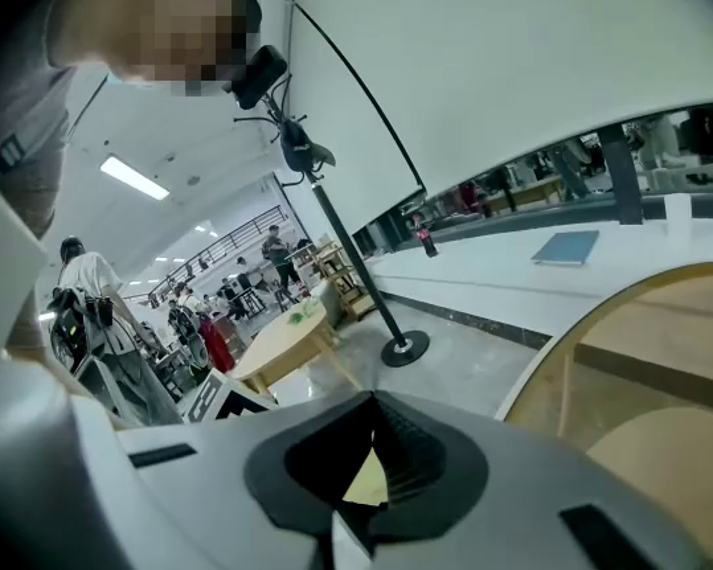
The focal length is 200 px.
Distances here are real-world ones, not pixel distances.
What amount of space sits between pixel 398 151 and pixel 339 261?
1.592 metres

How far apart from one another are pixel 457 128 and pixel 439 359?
3.288 ft

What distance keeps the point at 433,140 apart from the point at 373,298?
31.53 inches

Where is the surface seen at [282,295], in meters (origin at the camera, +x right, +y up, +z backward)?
(-1.130, -0.153, -2.986)

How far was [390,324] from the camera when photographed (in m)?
1.047

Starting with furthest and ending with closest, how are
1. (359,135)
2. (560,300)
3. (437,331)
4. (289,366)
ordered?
1. (359,135)
2. (437,331)
3. (289,366)
4. (560,300)

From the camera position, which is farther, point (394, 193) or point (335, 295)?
point (335, 295)

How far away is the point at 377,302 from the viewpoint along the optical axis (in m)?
1.018

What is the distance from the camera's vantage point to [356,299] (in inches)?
89.32

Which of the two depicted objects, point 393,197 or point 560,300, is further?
point 393,197

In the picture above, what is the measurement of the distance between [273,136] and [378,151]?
2.378 metres

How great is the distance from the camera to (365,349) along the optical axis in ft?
4.350

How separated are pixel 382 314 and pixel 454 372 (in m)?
0.457

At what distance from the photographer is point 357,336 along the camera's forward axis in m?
1.585

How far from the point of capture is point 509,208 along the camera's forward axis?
1318 millimetres

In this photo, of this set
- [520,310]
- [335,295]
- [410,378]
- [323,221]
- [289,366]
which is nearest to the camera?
[520,310]

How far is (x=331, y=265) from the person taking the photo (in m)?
2.470

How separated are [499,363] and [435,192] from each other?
2.791 ft

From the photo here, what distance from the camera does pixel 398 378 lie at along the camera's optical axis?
35.40 inches

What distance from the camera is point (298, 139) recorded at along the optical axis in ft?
2.638

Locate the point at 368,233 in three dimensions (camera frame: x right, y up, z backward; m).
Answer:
(0.159, 0.719, -2.742)

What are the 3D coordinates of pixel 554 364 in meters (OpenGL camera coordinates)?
(0.219, -0.086, -0.151)

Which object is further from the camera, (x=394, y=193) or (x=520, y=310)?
(x=394, y=193)
